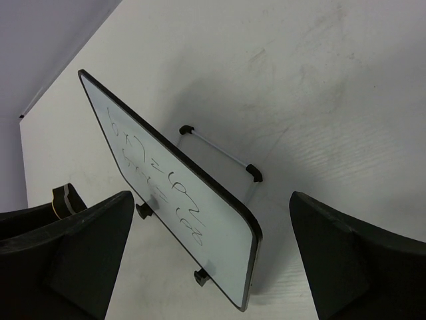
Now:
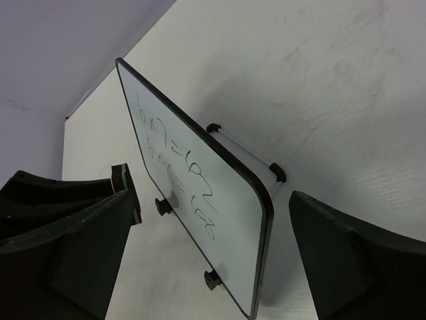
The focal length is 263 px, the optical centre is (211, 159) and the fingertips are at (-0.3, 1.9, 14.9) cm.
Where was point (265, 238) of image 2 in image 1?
[255, 254]
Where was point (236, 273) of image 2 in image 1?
[226, 274]
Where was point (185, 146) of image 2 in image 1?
[167, 166]
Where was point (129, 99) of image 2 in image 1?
[98, 111]
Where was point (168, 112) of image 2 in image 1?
[146, 134]
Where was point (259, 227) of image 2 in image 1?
[249, 245]
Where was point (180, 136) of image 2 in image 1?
[161, 157]
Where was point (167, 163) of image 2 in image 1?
[146, 175]
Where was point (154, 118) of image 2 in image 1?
[129, 134]
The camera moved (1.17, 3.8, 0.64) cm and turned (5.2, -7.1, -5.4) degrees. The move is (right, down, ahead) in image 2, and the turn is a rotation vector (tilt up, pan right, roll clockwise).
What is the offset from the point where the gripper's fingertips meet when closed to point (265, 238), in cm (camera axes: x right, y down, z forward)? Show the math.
Same point in image 1: (255, 254)
Lens distortion: small
With the camera's turn undone = (255, 254) rotated by (-5.2, 7.1, 5.4) degrees = (281, 291)
Parallax in y = 291 − 238 = 53 px
Pixels from centre = 291 − 159 = 132 px
Depth = (focal length × move down − pixels from centre × move ahead) ÷ parallax = (263 × 3.8 − 132 × 0.64) ÷ 53 = (999.4 − 84.48) ÷ 53 = 914.92 ÷ 53 = 17.3 cm
Right of the camera = (x − centre x) × depth ÷ focal length = (265 − 211) × 17.3 ÷ 263 = 3.6 cm
Down from the camera = (y − centre y) × depth ÷ focal length = (238 − 159) × 17.3 ÷ 263 = 5.2 cm
From the fingertips = (right, down, depth) − fingertips = (3.6, 5.2, 17.3) − (-0.3, 1.9, 14.9) = (3.9, 3.3, 2.4) cm
Between the fingers? no
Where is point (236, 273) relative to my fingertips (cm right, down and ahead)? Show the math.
Same point in image 1: (226, 274)
Lens distortion: small
With the camera's turn undone = (226, 274) rotated by (-5.2, 7.1, 5.4) degrees = (248, 308)
Parallax in y = 308 − 273 = 35 px
Pixels from centre = 308 − 159 = 149 px
Depth = (focal length × move down − pixels from centre × move ahead) ÷ parallax = (263 × 3.8 − 149 × 0.64) ÷ 35 = (999.4 − 95.36) ÷ 35 = 904.04 ÷ 35 = 25.8 cm
Right of the camera = (x − centre x) × depth ÷ focal length = (236 − 211) × 25.8 ÷ 263 = 2.5 cm
Down from the camera = (y − centre y) × depth ÷ focal length = (273 − 159) × 25.8 ÷ 263 = 11.2 cm
From the fingertips = (right, down, depth) − fingertips = (2.5, 11.2, 25.8) − (-0.3, 1.9, 14.9) = (2.8, 9.3, 10.9) cm
Between the fingers? no
